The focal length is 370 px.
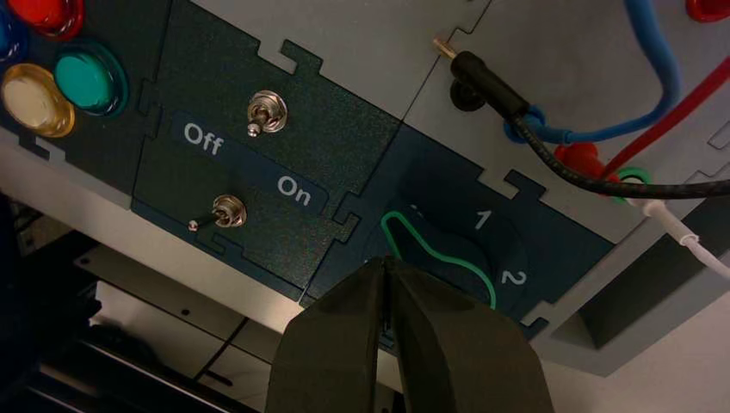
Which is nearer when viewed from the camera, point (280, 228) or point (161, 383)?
point (280, 228)

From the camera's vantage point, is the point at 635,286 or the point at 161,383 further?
the point at 161,383

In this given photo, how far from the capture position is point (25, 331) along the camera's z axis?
0.33 m

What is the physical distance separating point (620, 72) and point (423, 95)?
0.212 feet

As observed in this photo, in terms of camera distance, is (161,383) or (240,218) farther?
(161,383)

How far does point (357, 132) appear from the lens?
0.481 ft

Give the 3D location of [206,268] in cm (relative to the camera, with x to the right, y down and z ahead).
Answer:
(-13.1, 5.1, 31.2)

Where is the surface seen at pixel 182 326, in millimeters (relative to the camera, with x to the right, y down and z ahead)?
(-225, 151, 465)

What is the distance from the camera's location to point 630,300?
162mm

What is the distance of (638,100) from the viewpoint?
0.401 feet

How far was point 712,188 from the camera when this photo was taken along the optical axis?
6.1 cm

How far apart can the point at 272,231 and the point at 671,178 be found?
0.532ft

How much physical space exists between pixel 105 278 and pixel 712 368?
1.993ft

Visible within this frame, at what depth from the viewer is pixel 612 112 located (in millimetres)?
125

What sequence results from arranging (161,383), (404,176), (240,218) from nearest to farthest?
(404,176), (240,218), (161,383)

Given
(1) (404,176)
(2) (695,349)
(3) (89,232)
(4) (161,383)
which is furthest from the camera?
(4) (161,383)

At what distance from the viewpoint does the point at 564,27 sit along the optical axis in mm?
118

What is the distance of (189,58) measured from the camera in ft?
0.48

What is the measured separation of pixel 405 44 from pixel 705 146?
0.358 ft

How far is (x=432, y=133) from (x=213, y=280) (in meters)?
0.25

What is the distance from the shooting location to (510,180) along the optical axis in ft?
0.47

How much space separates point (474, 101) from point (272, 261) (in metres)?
0.12

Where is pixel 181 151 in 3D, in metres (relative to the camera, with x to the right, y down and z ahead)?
(-0.081, -0.026, 0.166)
